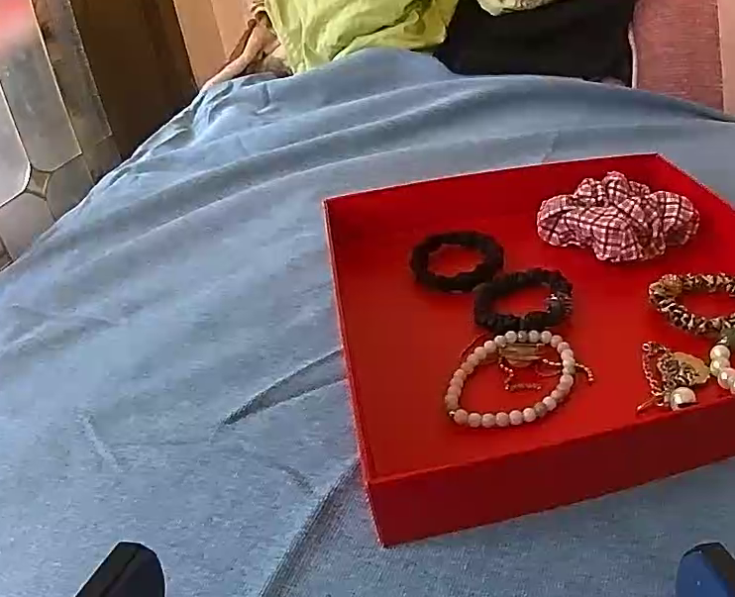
How far away from the viewer does the leopard scrunchie near (709,302) sit?

The leopard scrunchie near (709,302) has a depth from the camera of 28.5 cm.

How far back is point (131,216) relative to point (494,212), as seen by the camera?

In this image, point (131,216) is behind point (494,212) by roughly 9.6 cm.

Quick one: depth of the plaid scrunchie near (615,216)?

The picture puts the plaid scrunchie near (615,216) at a depth of 31.8 cm.

Give the depth of point (169,397) relative to the camera.

In camera coordinates, point (169,397) has a depth of 29.6 cm.

